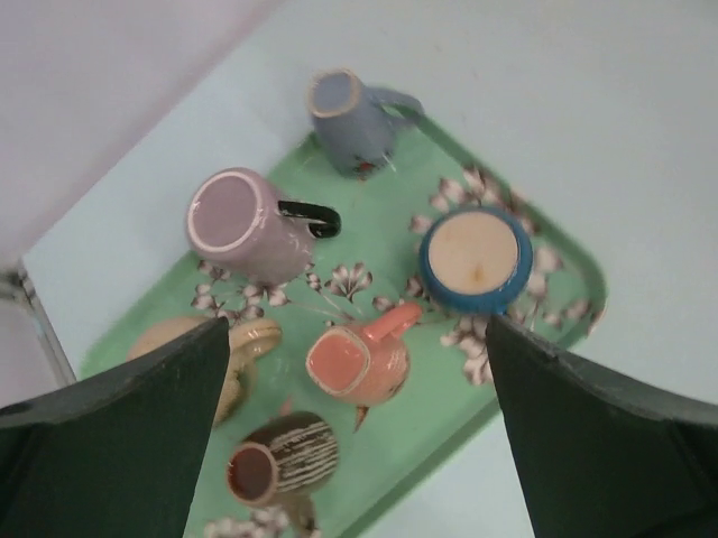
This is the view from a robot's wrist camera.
Query: the purple mug how wide
Give it in meters.
Result: Around 0.077m.
Query: What depth would a depth sensor at the camera report for the green floral tray, in meters?
Result: Around 0.401m.
Query: real length of the purple mug, in meters?
Result: Around 0.113m.
